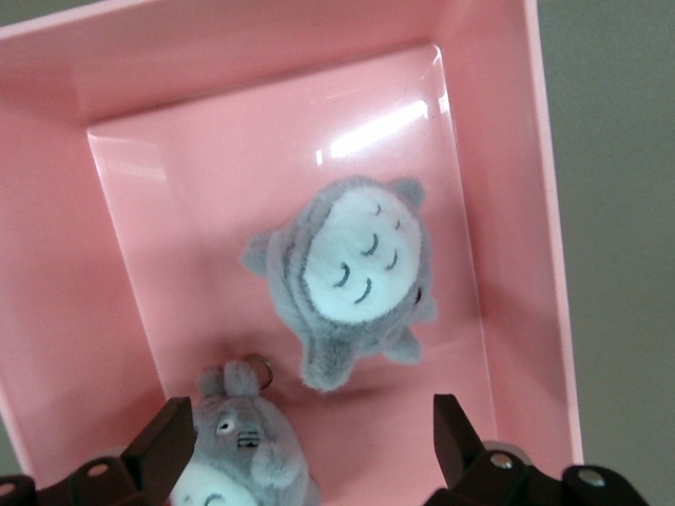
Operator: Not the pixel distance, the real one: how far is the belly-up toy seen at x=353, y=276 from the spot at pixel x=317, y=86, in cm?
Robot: Close to 12.1 cm.
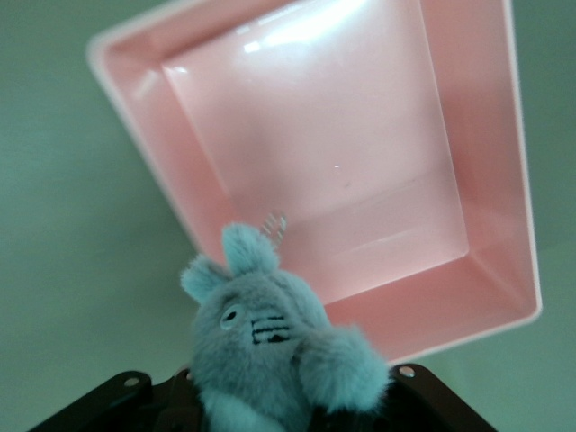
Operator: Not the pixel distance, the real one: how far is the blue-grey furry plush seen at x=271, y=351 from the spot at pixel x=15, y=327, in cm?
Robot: Close to 44.4 cm.
